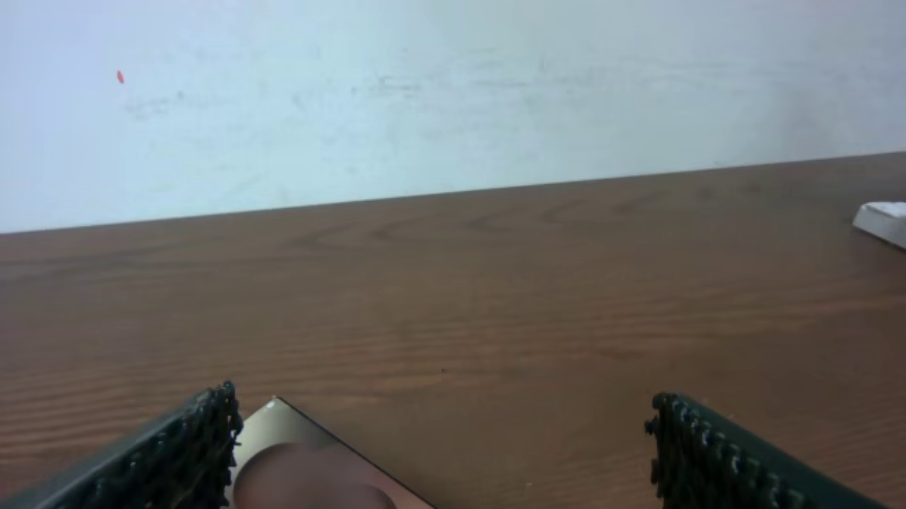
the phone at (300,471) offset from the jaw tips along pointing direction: 105 mm
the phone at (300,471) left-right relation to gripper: left
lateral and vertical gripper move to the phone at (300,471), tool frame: left 87 mm, down 149 mm
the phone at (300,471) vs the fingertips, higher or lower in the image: lower
